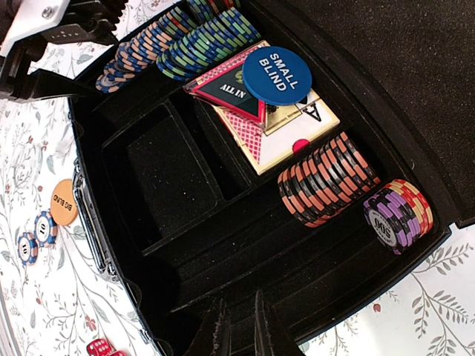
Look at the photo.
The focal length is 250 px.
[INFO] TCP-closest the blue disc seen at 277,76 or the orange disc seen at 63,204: the blue disc
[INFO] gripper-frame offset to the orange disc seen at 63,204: 0.180 m to the left / 0.031 m down / 0.122 m forward
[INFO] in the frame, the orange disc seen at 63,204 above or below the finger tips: above
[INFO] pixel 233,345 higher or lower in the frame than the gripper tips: lower
